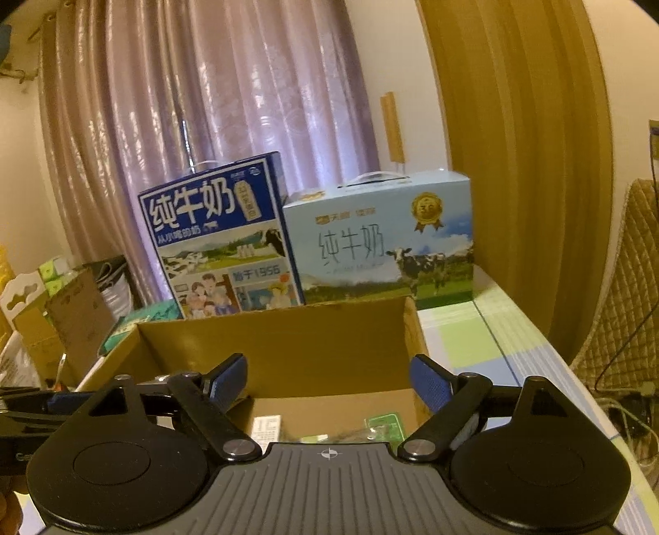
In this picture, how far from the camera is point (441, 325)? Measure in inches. 17.2 in
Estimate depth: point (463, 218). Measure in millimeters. 413 mm
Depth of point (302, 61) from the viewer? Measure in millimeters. 1082 mm
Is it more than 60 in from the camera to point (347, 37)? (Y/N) N
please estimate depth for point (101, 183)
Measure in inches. 49.3 in
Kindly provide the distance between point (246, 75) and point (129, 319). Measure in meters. 1.158 m
